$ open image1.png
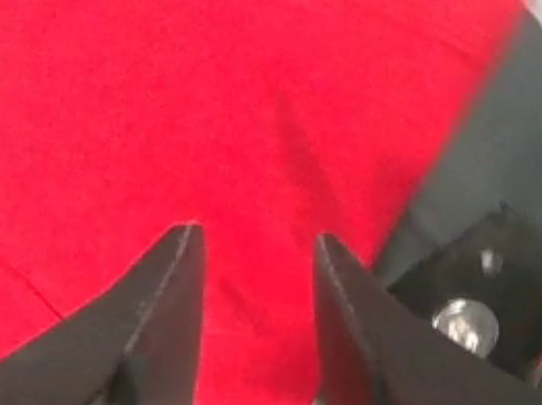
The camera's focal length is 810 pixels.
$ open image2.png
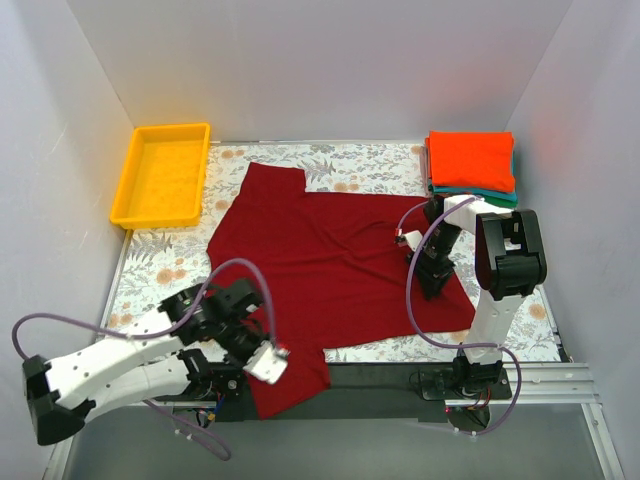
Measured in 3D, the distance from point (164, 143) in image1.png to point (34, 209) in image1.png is 1.8 in.
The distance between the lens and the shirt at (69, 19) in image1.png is 9.5 in.
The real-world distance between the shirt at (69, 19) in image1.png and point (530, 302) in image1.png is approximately 6.5 in.
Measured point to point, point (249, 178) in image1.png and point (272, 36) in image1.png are 1.7 in apart.
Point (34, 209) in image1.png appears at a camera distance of 10.0 in.
